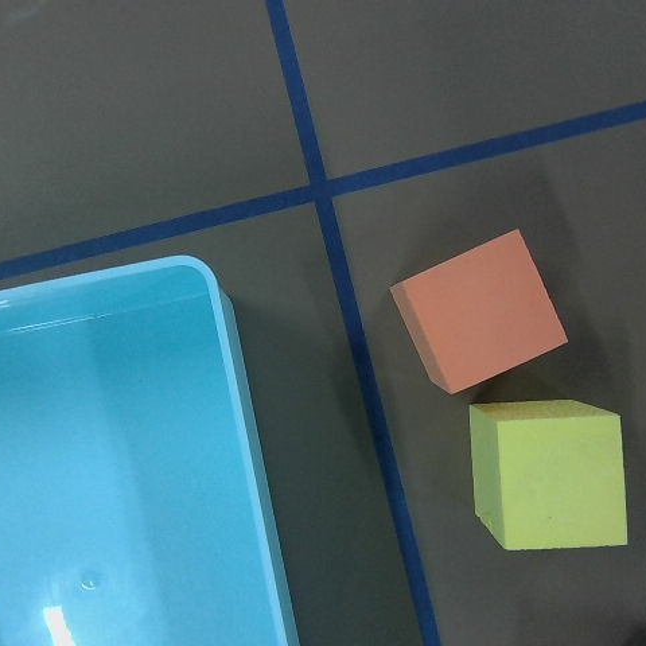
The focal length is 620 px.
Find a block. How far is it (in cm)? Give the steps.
Location: (548, 474)
Edge pixels: (544, 402), (552, 547)
Size in the image = √((552 − 544)² + (547 − 402)²) = 145 px
Actual size ≈ 7.6 cm
Depth = focal length × actual size / size in the image = 620 × 7.6 / 145 = 32.5 cm
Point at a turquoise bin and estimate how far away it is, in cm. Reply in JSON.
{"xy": [76, 491], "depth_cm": 37.2}
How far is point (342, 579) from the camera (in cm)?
37.2
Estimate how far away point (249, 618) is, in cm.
37.2
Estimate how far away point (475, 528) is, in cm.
37.0
